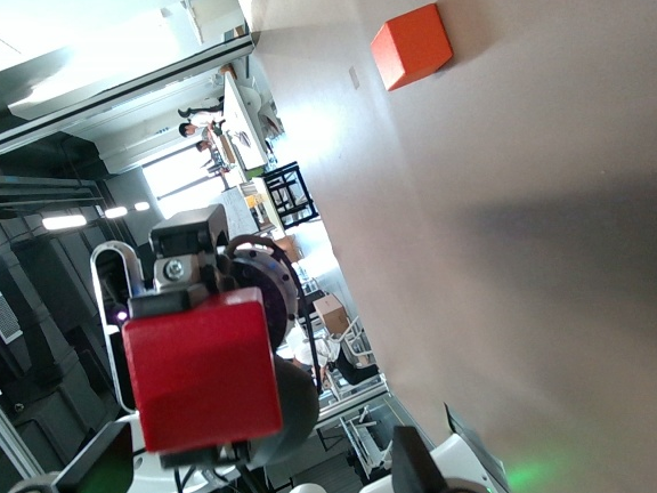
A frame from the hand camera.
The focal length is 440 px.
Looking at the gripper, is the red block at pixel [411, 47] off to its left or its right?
right
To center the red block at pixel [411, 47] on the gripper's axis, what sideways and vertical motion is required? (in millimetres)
right 115 millimetres, then up 233 millimetres
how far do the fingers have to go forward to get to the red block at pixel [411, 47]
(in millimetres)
250 millimetres
